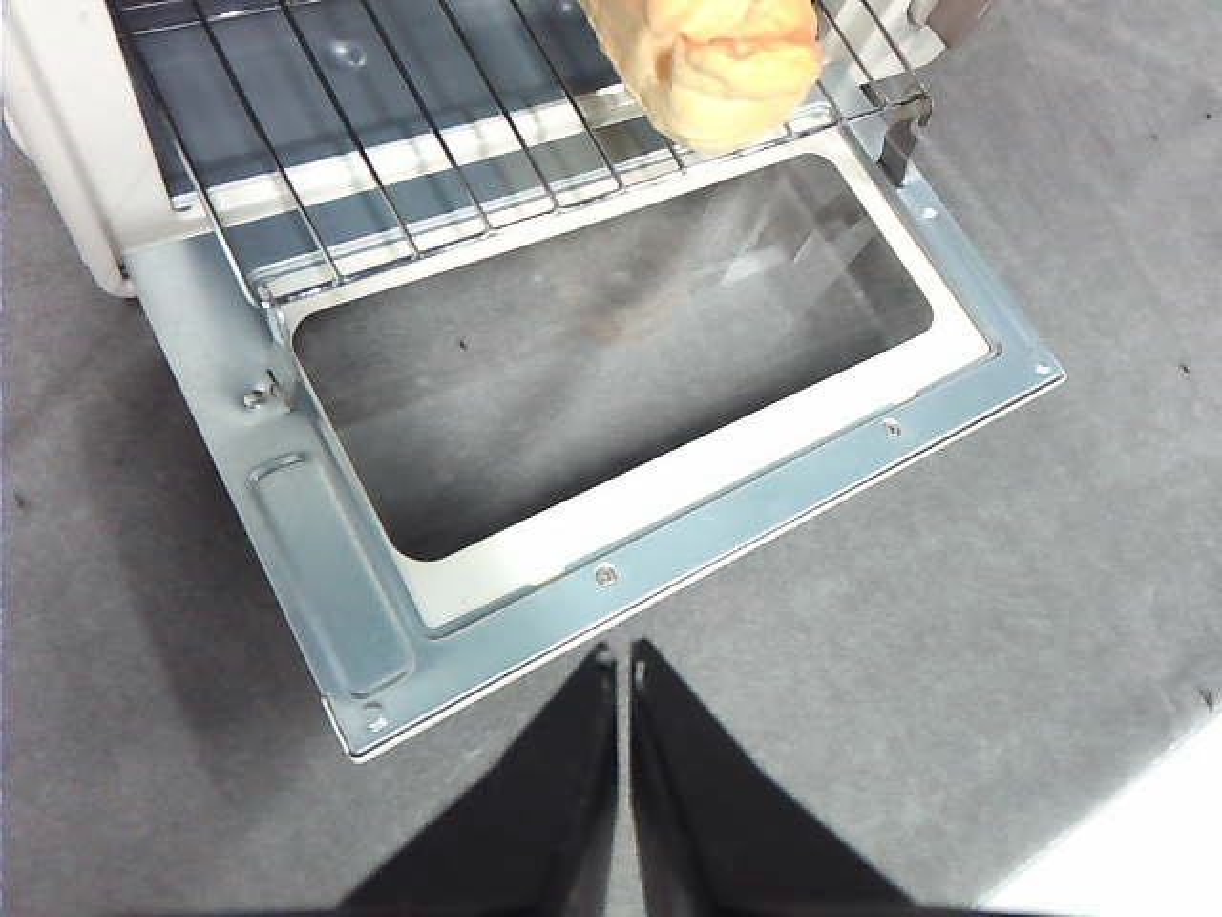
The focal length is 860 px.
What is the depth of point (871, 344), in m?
0.376
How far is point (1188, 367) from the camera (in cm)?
42.3
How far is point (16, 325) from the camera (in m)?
0.284
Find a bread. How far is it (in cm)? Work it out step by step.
Pixel: (718, 71)
Opposite edges: (621, 76), (816, 76)
Size in the image = 816 − 621 = 195 px
Real size ≈ 5.9 cm
Depth = focal length × real size / size in the image = 860 × 5.9 / 195 = 26.0 cm
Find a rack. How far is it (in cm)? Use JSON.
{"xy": [401, 170], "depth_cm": 28.7}
